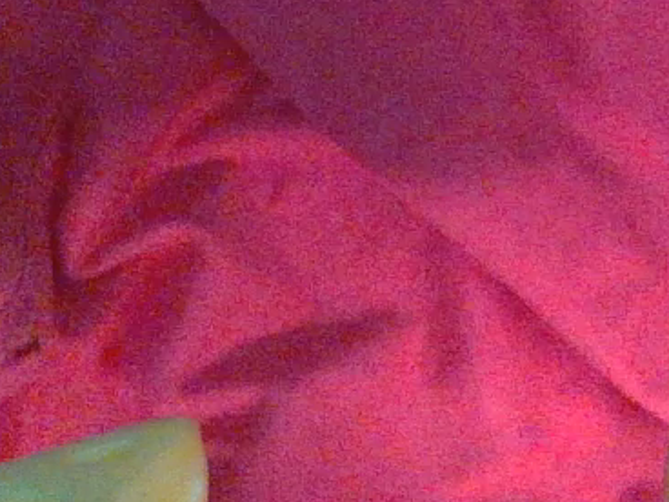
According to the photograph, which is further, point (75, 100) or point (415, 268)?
point (415, 268)

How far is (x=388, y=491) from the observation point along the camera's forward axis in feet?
0.564

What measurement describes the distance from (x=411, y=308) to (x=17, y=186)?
8.4 cm

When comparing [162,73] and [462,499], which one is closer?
[162,73]

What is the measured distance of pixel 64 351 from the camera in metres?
0.153

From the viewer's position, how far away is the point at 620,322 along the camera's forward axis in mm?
161

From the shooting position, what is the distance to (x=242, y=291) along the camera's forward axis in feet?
0.512

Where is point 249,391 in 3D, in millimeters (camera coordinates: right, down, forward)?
(-18, 31, 162)

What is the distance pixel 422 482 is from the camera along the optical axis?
0.172 m

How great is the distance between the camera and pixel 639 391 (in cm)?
16.7

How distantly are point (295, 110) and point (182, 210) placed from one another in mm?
31

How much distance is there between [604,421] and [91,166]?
0.131 metres

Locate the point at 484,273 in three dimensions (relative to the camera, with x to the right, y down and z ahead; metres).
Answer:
(0.034, 0.005, 0.159)

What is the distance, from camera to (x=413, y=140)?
14.8cm

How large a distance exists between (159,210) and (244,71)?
0.033 metres

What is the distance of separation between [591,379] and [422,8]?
9.6 cm

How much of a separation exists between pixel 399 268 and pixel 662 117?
0.069 m

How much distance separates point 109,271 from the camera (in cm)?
15.0

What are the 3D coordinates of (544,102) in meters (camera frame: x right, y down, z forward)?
(0.045, -0.032, 0.148)

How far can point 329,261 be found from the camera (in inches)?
6.16

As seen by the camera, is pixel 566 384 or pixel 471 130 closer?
pixel 471 130
